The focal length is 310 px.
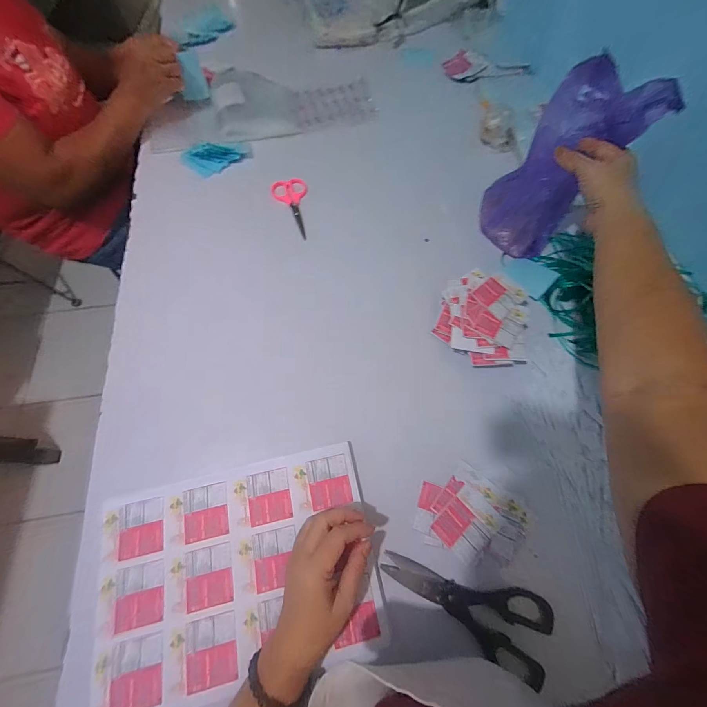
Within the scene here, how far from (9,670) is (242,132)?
1.684m

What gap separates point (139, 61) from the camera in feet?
1.889

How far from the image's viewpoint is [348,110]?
2.332ft

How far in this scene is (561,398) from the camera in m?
0.446

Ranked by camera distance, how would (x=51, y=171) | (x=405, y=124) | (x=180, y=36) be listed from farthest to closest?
(x=180, y=36)
(x=405, y=124)
(x=51, y=171)

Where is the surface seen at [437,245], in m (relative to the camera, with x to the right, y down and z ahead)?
(0.215, -0.278, 0.790)

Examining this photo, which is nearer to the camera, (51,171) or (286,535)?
(286,535)

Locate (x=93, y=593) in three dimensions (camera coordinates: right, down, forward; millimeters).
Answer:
(-285, 262, 344)

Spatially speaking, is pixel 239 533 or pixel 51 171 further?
pixel 51 171

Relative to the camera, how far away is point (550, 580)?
14.22 inches

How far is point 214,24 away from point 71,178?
24.46 inches

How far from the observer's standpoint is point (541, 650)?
1.089ft

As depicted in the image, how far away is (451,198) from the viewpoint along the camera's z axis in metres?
0.740

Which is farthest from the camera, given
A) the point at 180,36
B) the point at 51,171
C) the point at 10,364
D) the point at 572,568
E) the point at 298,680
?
the point at 10,364

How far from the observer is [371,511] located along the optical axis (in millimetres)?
384

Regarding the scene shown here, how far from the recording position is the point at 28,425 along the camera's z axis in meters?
1.181

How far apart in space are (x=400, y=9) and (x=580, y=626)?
4.243 feet

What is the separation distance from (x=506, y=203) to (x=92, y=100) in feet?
2.893

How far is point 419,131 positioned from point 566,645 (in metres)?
0.910

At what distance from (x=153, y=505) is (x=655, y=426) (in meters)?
0.504

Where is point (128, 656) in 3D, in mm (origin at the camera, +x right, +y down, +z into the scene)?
(-230, 310, 321)

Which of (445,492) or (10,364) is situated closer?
(445,492)

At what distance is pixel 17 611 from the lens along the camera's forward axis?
3.290ft
